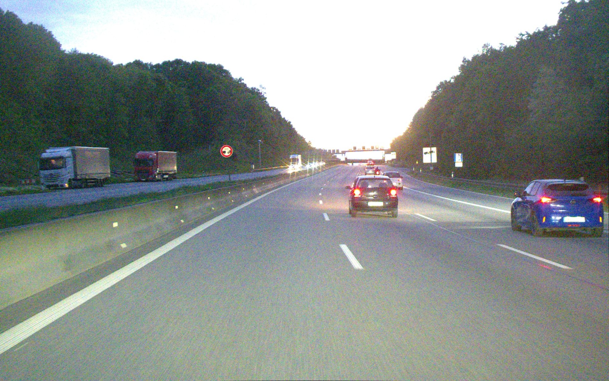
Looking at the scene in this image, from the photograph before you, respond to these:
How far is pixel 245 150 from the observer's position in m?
67.2

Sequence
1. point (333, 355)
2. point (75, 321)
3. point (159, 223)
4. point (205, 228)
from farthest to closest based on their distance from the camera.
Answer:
point (205, 228), point (159, 223), point (75, 321), point (333, 355)

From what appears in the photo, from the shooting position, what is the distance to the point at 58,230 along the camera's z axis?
1527 cm

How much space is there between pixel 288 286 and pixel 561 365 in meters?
6.44

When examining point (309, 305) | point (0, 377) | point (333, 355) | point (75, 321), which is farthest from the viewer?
point (309, 305)

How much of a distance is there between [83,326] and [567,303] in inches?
231

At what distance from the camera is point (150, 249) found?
21.5 meters

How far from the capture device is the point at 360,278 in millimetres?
16131

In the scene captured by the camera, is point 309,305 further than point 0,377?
Yes

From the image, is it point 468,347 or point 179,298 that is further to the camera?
point 179,298

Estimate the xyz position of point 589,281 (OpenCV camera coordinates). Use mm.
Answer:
(4210, 1386, 15943)

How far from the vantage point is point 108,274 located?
16268 millimetres

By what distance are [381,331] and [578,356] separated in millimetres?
2137

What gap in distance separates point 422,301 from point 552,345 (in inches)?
139

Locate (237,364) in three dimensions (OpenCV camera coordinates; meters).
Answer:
(-0.53, 1.44, 8.83)

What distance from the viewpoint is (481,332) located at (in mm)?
10629

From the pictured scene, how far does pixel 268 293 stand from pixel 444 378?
6.06 metres

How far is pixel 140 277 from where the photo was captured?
15.9m

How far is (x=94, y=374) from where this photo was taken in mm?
8276

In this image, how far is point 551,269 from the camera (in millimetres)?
17925

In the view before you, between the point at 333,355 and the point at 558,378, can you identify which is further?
the point at 333,355

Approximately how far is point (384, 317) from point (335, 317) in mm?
532

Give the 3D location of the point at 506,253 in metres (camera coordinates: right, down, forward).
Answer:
(4.01, 1.30, 21.37)
